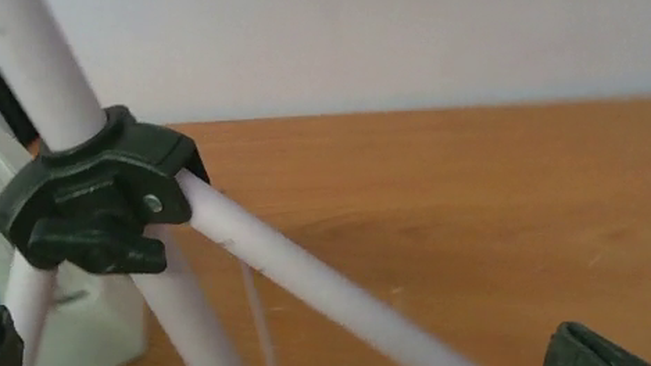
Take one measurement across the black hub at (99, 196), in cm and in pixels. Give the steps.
Actual size ≈ 4.5 cm
Endpoints: (67, 261), (137, 121)
Size in the image = √((137 - 67)² + (261 - 121)²) = 157 px
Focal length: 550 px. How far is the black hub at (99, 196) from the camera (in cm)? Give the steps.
Distance = focal length · actual size / size in the image = 550 · 4.5 / 157 = 15.8 cm
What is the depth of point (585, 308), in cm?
34.8
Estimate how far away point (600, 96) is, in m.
0.533
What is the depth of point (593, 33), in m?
0.503
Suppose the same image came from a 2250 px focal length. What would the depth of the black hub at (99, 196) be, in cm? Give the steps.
Distance = focal length · actual size / size in the image = 2250 · 4.5 / 157 = 64.5 cm
